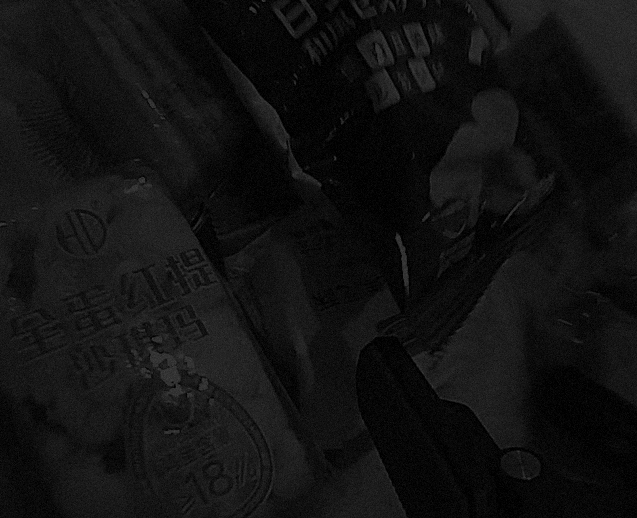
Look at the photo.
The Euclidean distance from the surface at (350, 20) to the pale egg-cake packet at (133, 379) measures 3.5 inches.
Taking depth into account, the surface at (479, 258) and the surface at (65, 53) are 4.4 inches apart.
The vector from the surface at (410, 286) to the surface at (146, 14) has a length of 3.4 inches.
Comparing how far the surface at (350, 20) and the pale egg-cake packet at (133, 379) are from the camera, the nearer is the pale egg-cake packet at (133, 379).
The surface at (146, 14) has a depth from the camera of 5.0 inches.
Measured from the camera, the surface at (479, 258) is 5.5 inches away.
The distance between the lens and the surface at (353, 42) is 5.0 inches.
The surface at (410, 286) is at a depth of 4.7 inches.
